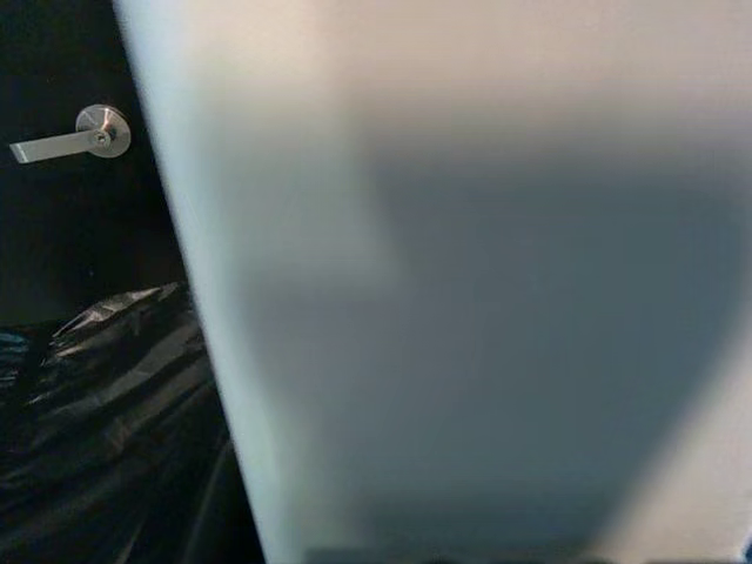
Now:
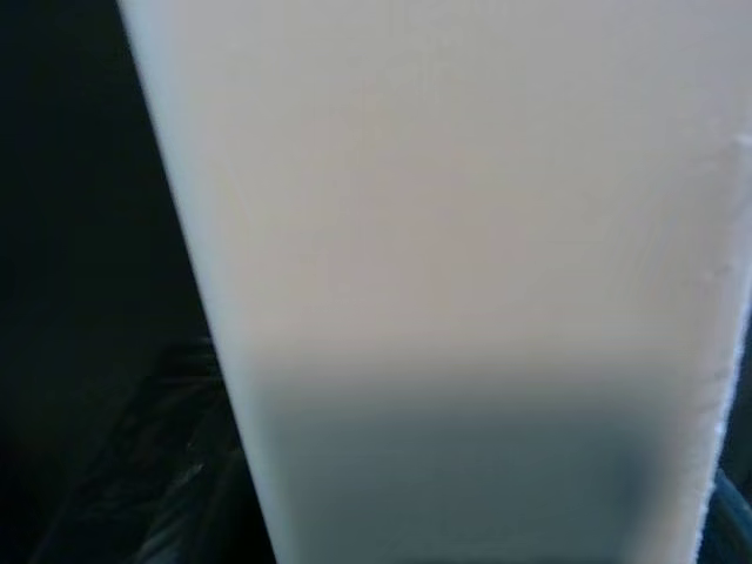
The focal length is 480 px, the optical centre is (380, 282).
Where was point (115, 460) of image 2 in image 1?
on the gripper
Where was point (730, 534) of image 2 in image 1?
out of view
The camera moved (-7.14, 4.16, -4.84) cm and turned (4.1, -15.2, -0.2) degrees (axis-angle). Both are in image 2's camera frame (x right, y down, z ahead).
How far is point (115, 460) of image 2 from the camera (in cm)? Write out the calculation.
Same point in image 1: it moves with the camera, so can't triangulate
Depth by eye ≈ 5.7 cm
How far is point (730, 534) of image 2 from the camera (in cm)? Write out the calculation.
Same point in image 1: out of view, so can't triangulate
Depth by eye ≈ 5.4 cm
